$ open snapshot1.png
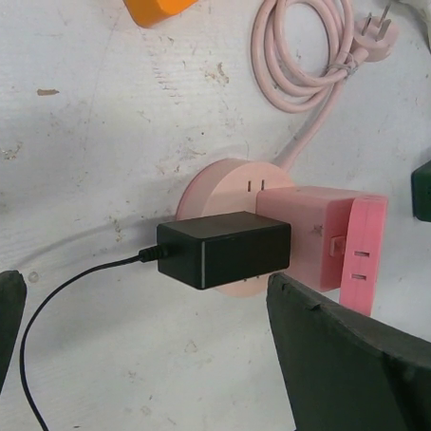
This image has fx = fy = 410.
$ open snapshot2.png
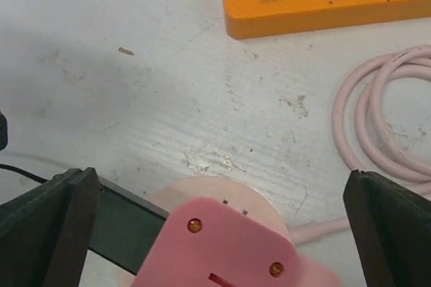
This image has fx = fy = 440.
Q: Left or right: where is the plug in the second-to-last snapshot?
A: right
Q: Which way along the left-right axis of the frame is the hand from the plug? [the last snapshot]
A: right
